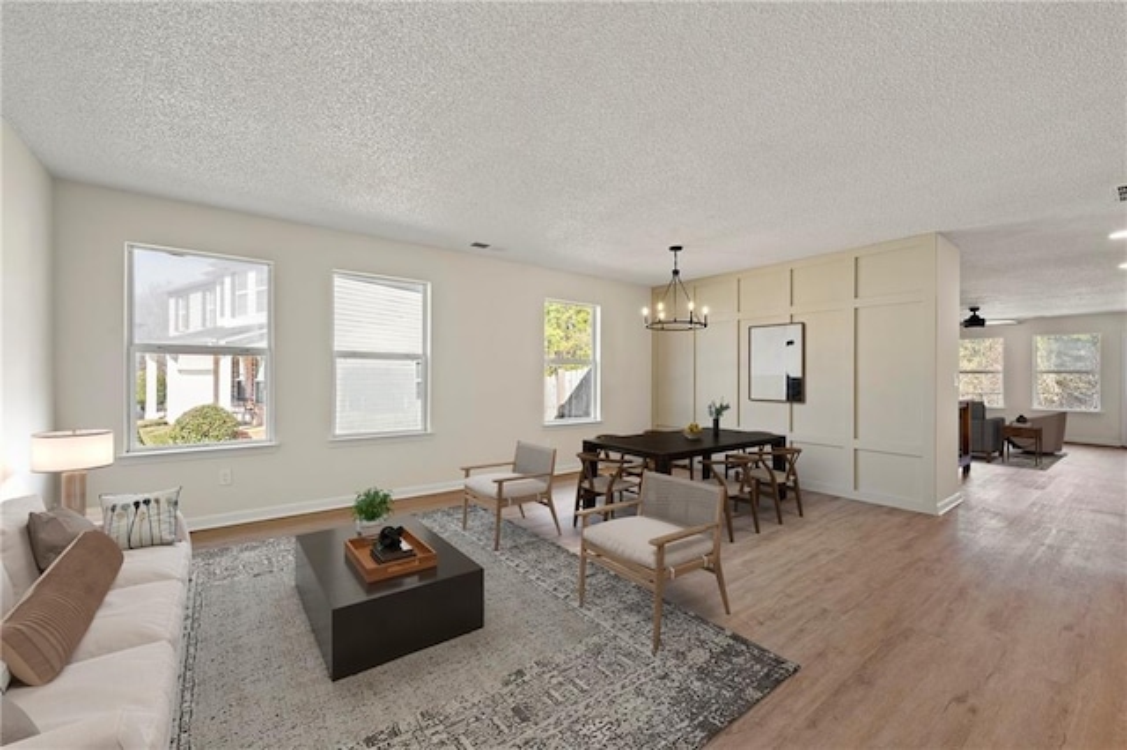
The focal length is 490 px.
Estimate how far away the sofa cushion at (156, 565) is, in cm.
238.1
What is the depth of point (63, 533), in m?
2.104
